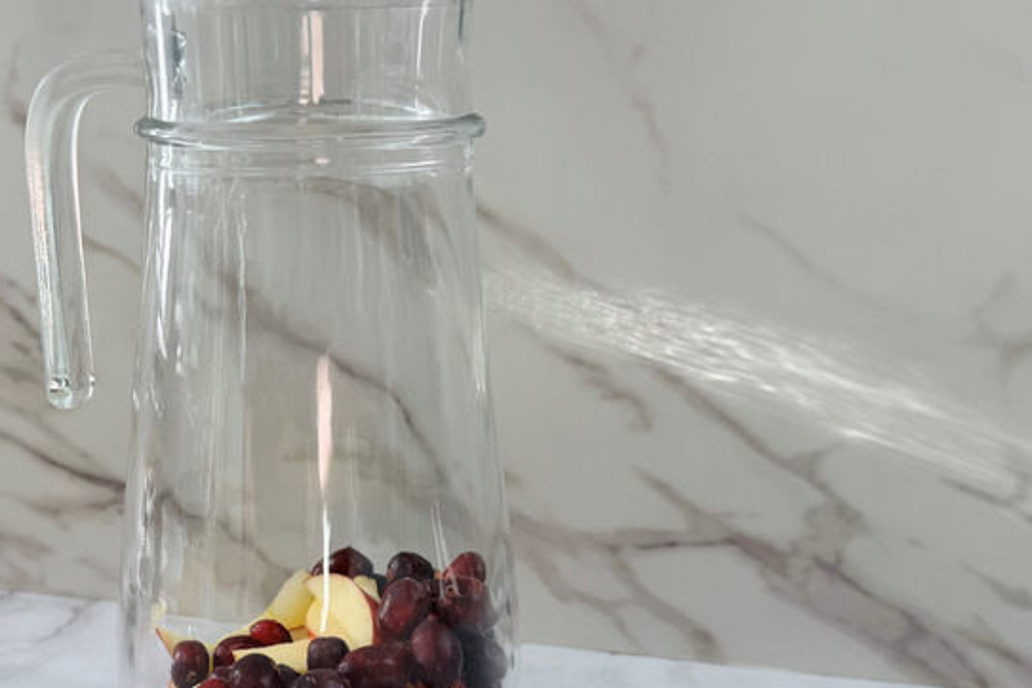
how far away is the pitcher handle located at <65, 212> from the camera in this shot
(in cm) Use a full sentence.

Along the camera's viewing axis, the pitcher handle located at <65, 212> is 52.9 centimeters out.

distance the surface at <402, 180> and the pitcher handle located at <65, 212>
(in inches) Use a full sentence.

In the real scene, the surface at <402, 180> and the pitcher handle located at <65, 212> are separated by 4.2 inches, point to point.

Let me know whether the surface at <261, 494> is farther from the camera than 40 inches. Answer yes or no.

No

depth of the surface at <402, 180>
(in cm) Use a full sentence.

From the viewpoint of this photo, the surface at <402, 180> is 48.7 centimeters away.

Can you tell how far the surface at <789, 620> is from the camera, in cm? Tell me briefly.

The surface at <789, 620> is at a depth of 60.7 centimeters.

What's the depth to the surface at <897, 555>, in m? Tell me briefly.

The surface at <897, 555> sits 0.588 meters from the camera.

